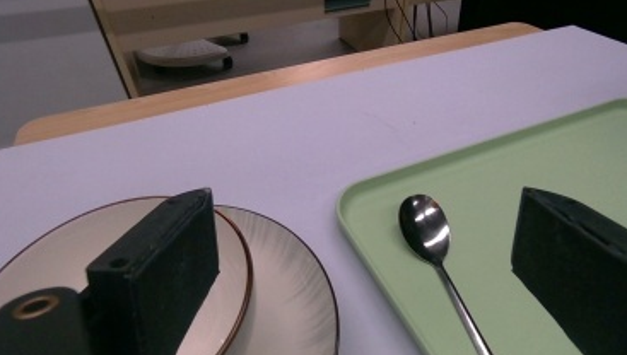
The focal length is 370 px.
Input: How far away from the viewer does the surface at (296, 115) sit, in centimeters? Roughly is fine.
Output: around 40 centimeters
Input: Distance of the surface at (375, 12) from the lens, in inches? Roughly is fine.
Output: around 65 inches
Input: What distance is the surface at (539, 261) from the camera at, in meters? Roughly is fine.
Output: around 0.08 meters
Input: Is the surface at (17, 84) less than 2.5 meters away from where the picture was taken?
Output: yes
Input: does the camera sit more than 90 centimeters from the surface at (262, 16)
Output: yes
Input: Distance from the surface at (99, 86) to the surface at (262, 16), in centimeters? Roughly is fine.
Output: around 61 centimeters
